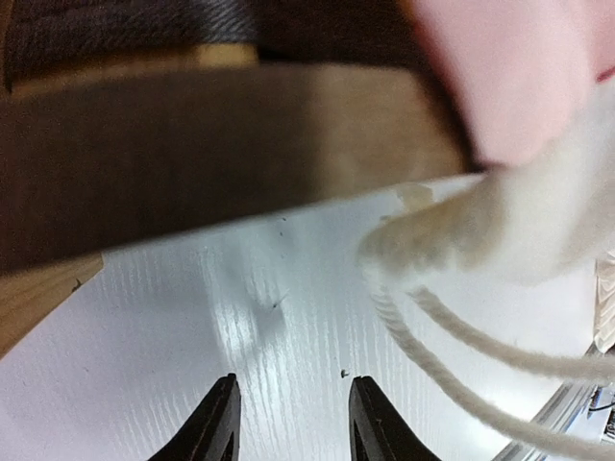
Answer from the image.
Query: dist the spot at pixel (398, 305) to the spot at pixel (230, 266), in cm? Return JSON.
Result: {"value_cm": 8.5}
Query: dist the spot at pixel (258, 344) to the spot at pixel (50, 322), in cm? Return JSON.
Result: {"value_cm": 8.1}
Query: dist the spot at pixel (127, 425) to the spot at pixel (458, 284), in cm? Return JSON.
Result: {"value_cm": 18.2}
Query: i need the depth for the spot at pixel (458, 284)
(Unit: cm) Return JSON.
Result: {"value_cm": 17.2}
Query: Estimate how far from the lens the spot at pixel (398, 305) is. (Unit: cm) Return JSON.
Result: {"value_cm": 15.3}
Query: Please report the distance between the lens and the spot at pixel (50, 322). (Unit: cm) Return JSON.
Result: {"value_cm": 9.1}
